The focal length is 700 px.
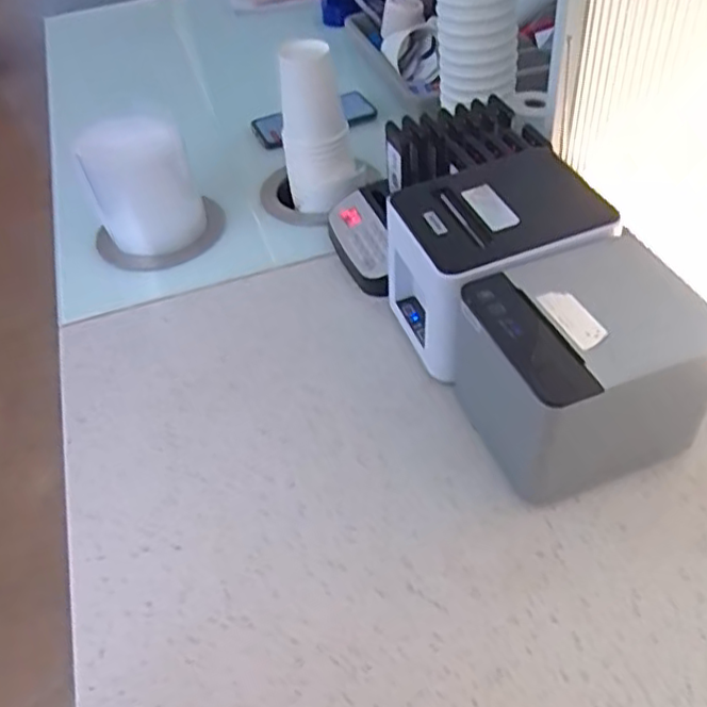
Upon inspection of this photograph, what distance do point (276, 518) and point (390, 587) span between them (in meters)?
0.098

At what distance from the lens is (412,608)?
484mm

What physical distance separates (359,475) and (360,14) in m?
0.865

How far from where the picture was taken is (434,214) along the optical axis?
1.904 feet

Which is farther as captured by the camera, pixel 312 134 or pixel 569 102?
pixel 312 134

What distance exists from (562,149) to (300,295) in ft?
1.008

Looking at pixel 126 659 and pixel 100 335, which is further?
pixel 100 335

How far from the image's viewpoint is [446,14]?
772 mm

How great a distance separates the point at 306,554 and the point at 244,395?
17.5cm

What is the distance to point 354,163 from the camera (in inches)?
32.24

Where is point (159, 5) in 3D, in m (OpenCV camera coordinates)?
(-0.420, -0.752, 1.523)

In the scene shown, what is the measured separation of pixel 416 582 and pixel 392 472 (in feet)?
0.299

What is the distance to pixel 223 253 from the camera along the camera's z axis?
829 millimetres

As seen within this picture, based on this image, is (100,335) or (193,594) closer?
(193,594)

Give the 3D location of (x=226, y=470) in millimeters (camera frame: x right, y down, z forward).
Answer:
(-103, 94, 570)

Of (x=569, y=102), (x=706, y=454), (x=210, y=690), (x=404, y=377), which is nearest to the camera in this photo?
(x=210, y=690)

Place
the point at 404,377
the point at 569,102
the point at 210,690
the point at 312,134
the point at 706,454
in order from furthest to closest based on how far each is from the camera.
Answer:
the point at 312,134 → the point at 569,102 → the point at 404,377 → the point at 706,454 → the point at 210,690

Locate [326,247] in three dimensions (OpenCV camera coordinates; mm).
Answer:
(-30, -116, 771)

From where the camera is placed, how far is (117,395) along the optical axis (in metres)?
0.648

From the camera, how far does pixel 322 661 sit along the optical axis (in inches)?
18.27

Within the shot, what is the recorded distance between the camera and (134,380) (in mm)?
664

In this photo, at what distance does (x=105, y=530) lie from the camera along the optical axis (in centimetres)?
54.4

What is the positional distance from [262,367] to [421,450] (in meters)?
0.176
